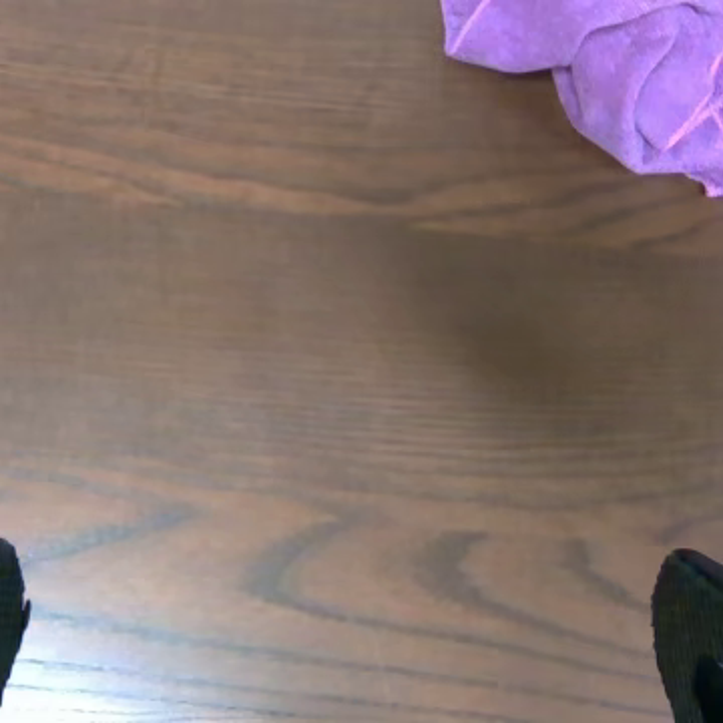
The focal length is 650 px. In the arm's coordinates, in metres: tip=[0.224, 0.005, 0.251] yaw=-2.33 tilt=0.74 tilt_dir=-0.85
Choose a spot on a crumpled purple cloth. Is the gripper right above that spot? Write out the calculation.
Crumpled purple cloth: pixel (701, 81)
Going straight down, the gripper lands at: (295, 575)
Error right in the picture: about 0.240 m
Error up in the picture: about 0.286 m
Picture right, in the arm's axes = (cos(yaw), sin(yaw)) = (cos(-2.33), sin(-2.33)) = (-0.688, -0.725)
Picture up, in the arm's axes = (-sin(yaw), cos(yaw)) = (0.725, -0.688)
Move = error right * picture right + error up * picture up = 0.240 * (-0.688, -0.725) + 0.286 * (0.725, -0.688) = (0.042, -0.371) m
Goal = tip + move = (0.224, 0.005) + (0.042, -0.371) = (0.266, -0.366) m
Distance to move = sqrt(0.042^2 + (-0.371)^2) = 0.373 m
Lined up (within 0.02 m)? 0.373 >= 0.02, so no
